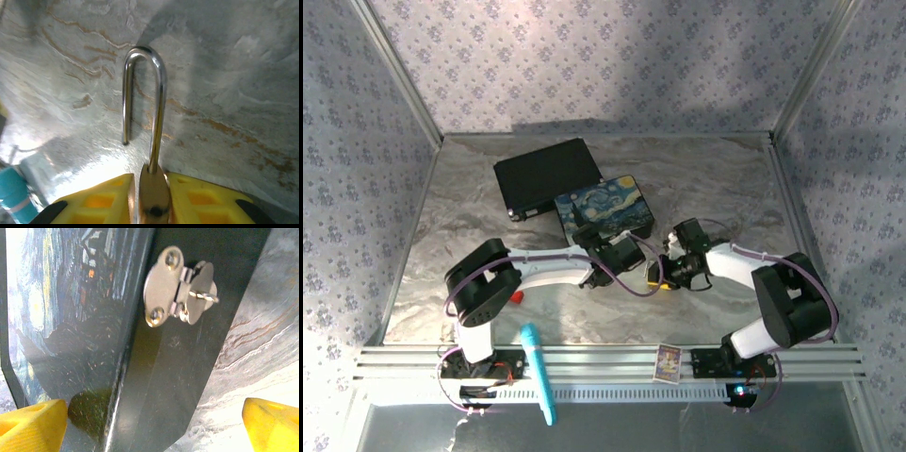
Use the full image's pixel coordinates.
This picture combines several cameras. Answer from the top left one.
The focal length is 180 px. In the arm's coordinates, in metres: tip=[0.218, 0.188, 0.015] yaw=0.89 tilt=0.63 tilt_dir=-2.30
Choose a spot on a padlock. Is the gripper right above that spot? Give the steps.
Padlock: pixel (151, 205)
Going straight down, the gripper lands at: (157, 176)
Offset right in the image ≈ 0.012 m, ignoring height (the point only appears left of the landing spot because of the viewpoint)
Offset up in the image ≈ 0.008 m, ignoring height (the point only appears below the landing spot because of the viewpoint)
Image right, in the arm's axes = (cos(yaw), sin(yaw)) = (cos(0.89), sin(0.89)) = (0.629, 0.777)
Image up, in the arm's axes = (-sin(yaw), cos(yaw)) = (-0.777, 0.629)
Move = offset right × image right + offset up × image up = 0.012 × (0.629, 0.777) + 0.008 × (-0.777, 0.629) = (0.001, 0.014) m
Goal = tip + move = (0.218, 0.188) + (0.001, 0.014) = (0.219, 0.202) m
Distance to move = √(0.001² + 0.014²) = 0.014 m
Lined up (within 0.02 m)? 0.014 < 0.02, so yes
